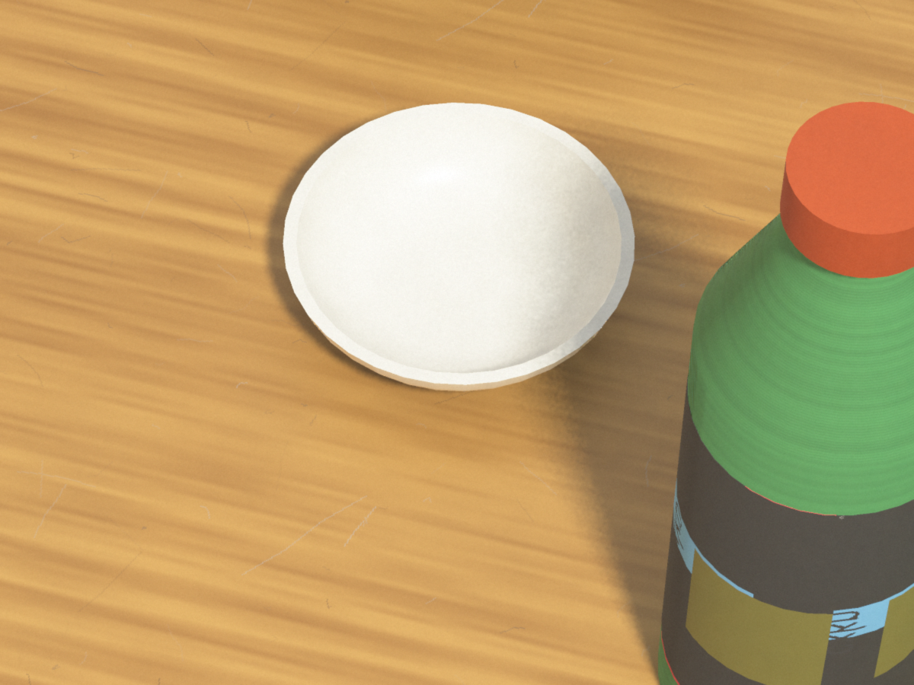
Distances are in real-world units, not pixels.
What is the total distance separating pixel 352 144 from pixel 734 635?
17.3 cm

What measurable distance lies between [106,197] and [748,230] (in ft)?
0.494

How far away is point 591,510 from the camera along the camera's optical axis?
0.850 m

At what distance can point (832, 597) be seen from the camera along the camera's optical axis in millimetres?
749

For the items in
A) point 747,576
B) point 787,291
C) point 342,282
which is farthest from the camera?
point 342,282

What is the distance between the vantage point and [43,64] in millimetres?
921

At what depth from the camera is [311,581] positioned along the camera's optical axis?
0.838 m

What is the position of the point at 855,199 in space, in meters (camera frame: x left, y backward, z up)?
(-0.071, -0.679, 0.025)

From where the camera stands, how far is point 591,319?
86.1cm

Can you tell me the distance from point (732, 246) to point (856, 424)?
19.0cm

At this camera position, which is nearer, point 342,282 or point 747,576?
point 747,576

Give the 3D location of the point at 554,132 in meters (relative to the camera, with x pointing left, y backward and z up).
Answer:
(-0.023, -0.886, 0.049)

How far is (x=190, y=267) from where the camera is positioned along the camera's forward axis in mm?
887

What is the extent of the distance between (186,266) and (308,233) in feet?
0.105

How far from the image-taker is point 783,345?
27.66 inches

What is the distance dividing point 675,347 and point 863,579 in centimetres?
14.1

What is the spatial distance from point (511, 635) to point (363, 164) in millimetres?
124

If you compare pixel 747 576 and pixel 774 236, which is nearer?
pixel 774 236

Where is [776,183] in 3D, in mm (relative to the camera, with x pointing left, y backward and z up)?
(-75, -903, 38)

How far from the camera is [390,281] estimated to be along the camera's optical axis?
88.0cm

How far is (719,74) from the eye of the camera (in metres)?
0.922

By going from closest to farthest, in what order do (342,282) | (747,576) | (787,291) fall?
1. (787,291)
2. (747,576)
3. (342,282)

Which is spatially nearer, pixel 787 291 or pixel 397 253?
pixel 787 291
